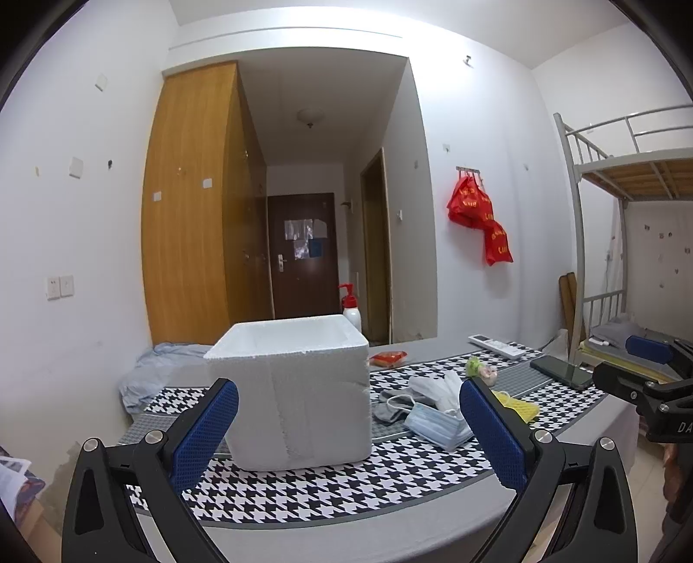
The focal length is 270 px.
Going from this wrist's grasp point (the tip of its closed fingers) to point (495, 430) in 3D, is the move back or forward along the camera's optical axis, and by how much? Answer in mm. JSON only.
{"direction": "back", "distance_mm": 56}

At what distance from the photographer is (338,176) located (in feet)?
12.941

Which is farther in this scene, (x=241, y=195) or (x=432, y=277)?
(x=241, y=195)

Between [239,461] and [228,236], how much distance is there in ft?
5.100

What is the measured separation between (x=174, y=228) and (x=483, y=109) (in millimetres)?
2378

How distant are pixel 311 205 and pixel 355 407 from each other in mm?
4026

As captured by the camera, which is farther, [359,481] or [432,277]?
[432,277]

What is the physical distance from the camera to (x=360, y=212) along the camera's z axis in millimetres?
3194

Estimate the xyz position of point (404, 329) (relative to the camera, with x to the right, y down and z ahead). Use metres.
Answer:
(0.462, 0.235, 2.161)

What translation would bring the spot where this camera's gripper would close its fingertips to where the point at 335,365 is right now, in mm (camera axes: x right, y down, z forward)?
(-13, 32, 141)

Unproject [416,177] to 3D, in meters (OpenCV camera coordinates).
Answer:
(0.471, -0.861, 1.671)

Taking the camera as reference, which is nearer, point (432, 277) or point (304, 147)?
point (432, 277)

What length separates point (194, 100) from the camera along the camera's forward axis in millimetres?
1201

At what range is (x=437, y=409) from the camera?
398 mm

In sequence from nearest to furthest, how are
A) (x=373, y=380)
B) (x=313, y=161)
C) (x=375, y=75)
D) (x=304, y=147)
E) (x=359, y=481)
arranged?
(x=359, y=481)
(x=373, y=380)
(x=375, y=75)
(x=304, y=147)
(x=313, y=161)

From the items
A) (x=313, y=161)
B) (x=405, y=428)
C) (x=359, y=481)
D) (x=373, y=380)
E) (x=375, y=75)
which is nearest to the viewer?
(x=359, y=481)

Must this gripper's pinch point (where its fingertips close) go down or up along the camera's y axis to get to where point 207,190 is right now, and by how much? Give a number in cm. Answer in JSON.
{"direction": "up", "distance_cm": 70.2}

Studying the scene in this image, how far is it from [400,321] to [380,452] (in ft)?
6.451

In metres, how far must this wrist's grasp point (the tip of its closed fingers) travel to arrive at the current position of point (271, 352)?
0.154

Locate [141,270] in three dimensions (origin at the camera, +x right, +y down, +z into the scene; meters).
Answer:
(-1.309, -0.198, 1.304)

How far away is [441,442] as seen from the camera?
306mm

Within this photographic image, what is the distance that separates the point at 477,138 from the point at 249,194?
206.6 cm

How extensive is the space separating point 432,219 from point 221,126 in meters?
1.490

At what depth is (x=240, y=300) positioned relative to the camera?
1.845 m

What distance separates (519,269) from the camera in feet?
5.617

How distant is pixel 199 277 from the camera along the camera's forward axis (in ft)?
4.625

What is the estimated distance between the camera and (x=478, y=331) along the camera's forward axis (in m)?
1.694
